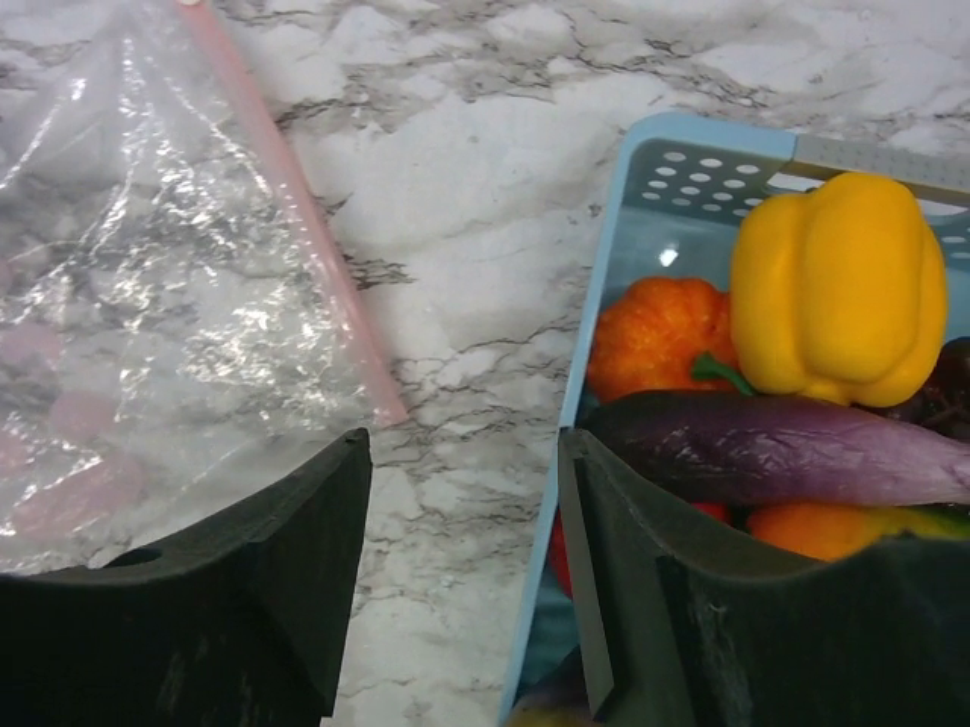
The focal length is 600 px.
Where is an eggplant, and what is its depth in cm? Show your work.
Position in the image: (729, 447)
Edges: (774, 397), (774, 503)
Size in pixels = 503 - 397 = 106 px
Physical size ≈ 3.8 cm
Distance from the camera = focal length * physical size / size in pixels = 600 * 3.8 / 106 = 21.5 cm
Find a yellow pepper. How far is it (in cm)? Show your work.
Position in the image: (837, 265)
Edges: (838, 176), (838, 403)
Size in pixels = 403 - 176 = 227 px
Physical size ≈ 8.4 cm
Distance from the camera = focal length * physical size / size in pixels = 600 * 8.4 / 227 = 22.2 cm
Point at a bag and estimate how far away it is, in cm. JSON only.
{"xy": [187, 341], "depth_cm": 33.0}
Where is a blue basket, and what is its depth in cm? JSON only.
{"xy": [691, 173], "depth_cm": 25.2}
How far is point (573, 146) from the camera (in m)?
0.313
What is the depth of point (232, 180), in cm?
32.7
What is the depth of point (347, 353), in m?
0.310
